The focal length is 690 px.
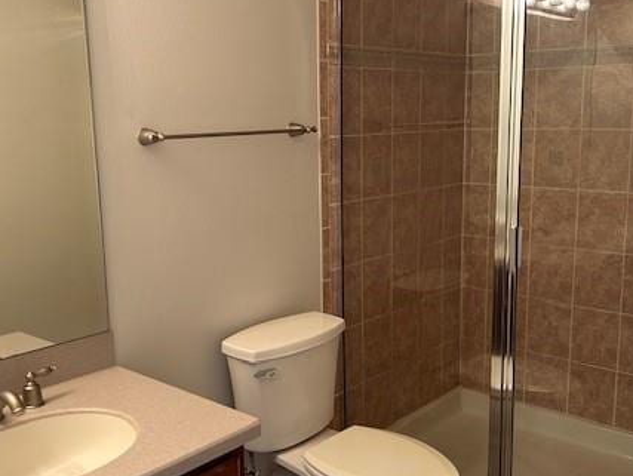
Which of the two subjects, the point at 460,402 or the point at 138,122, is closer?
the point at 138,122

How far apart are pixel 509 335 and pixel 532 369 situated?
0.56 meters

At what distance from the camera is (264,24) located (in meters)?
2.32

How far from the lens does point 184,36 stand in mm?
2076

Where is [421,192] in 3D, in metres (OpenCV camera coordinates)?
(0.45, -0.20, 2.98)

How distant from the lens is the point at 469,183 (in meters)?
2.98

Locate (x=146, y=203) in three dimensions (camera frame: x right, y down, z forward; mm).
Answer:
(-498, -100, 2025)

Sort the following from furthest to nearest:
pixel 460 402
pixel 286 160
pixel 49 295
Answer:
pixel 460 402 → pixel 286 160 → pixel 49 295

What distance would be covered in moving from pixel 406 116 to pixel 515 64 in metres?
0.57

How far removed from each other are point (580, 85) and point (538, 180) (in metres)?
0.41

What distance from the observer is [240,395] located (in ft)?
7.22

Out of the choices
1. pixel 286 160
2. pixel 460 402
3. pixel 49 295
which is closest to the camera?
pixel 49 295

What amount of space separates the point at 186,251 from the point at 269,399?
533 mm

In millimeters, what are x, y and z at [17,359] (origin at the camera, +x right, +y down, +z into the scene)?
(-761, 309, 1759)

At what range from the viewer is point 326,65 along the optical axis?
8.44 feet

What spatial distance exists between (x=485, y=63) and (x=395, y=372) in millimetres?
1356

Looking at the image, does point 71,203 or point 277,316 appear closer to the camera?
point 71,203

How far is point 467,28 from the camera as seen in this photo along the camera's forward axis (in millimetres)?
2843

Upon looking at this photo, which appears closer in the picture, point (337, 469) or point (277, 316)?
point (337, 469)

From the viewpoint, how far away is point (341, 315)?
2.76 meters

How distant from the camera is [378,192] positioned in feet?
9.23

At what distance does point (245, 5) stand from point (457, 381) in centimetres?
182

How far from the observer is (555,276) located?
2982mm
